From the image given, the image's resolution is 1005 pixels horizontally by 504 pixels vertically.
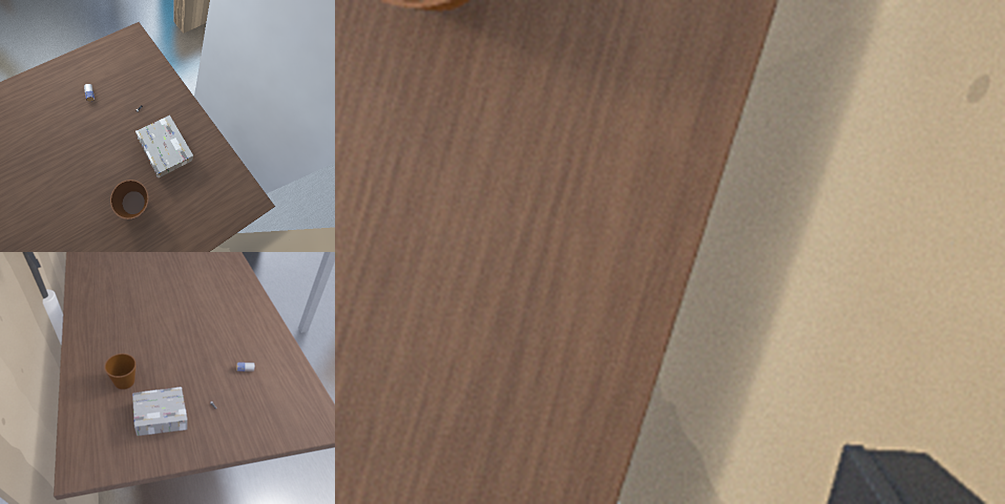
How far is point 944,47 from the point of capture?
38.4cm

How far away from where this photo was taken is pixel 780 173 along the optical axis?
0.565 m

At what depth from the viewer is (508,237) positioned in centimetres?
41.3

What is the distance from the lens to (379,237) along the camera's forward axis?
0.399m

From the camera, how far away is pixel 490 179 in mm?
406

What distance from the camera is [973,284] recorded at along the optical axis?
1.014 ft

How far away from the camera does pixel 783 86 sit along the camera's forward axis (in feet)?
2.045

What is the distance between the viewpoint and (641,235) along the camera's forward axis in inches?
16.83

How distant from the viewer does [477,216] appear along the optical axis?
0.408 m

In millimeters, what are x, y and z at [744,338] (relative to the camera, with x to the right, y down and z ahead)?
(48, 62, 536)
